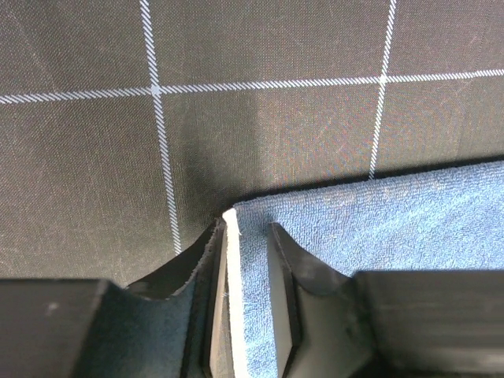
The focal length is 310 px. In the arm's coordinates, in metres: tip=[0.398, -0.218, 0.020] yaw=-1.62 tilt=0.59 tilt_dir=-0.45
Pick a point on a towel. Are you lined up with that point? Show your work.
Towel: pixel (438, 220)
Where the gripper would land: (245, 228)
Error right in the image: about 0.113 m
Error up in the image: about -0.007 m (measured in the arm's xy plane; from this camera angle, the point appears above the landing spot)
Image right, in the arm's axes = (cos(yaw), sin(yaw)) = (cos(-1.62), sin(-1.62)) = (-0.049, -0.999)
Image up, in the arm's axes = (-sin(yaw), cos(yaw)) = (0.999, -0.049)
Move = error right * image right + error up * image up = 0.113 * (-0.049, -0.999) + (-0.007) * (0.999, -0.049) = (-0.013, -0.113) m
Goal = tip + move = (0.398, -0.218) + (-0.013, -0.113) = (0.385, -0.331) m
Length of the move = sqrt((-0.013)^2 + (-0.113)^2) = 0.114 m
Lined up (within 0.02 m)? 0.114 >= 0.02, so no
